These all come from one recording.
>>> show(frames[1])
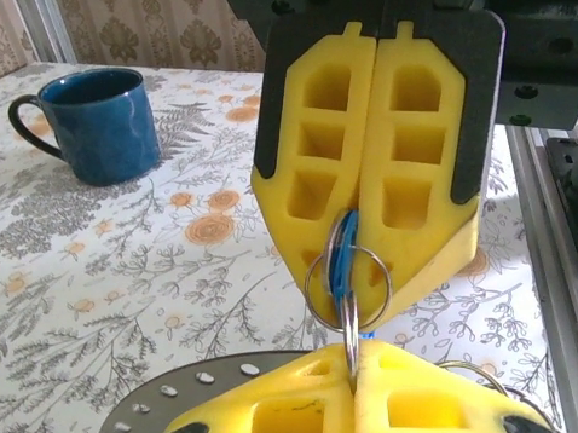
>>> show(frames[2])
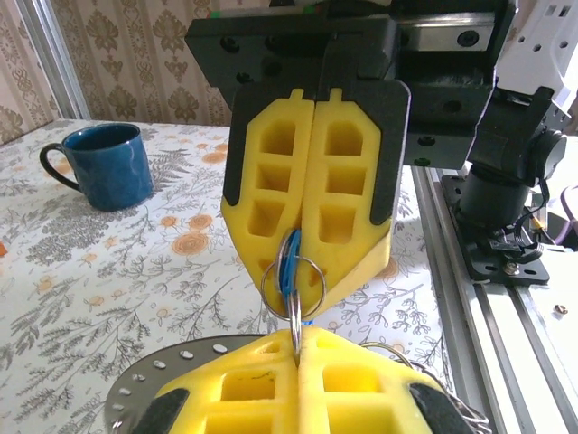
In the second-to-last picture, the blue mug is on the left.
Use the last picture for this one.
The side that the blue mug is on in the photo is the left.
